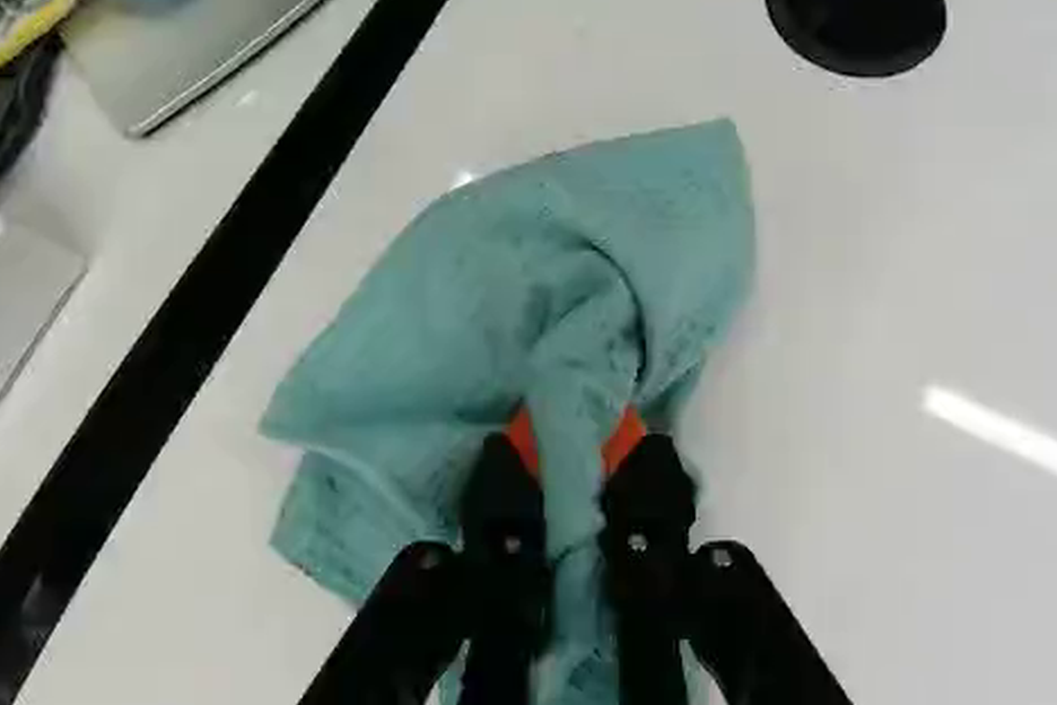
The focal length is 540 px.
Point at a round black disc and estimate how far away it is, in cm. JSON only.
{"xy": [854, 3], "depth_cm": 26.4}
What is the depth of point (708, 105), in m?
0.251
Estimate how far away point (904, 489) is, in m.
0.205
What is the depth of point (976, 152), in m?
0.244
